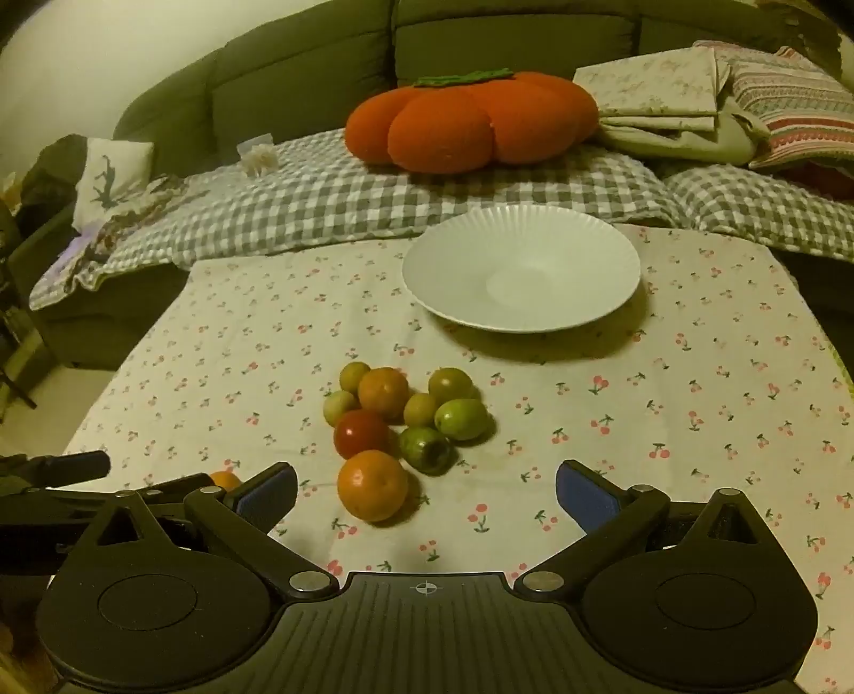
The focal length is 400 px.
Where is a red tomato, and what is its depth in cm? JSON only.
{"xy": [360, 430], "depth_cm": 24.6}
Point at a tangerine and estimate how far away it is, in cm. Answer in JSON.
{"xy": [372, 480], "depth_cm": 21.5}
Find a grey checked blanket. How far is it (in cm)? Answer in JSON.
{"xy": [324, 196], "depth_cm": 48.9}
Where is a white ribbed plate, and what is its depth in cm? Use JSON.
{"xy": [508, 268], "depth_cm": 38.4}
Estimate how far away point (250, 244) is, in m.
0.513
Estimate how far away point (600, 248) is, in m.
0.345
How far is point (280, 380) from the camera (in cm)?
33.7
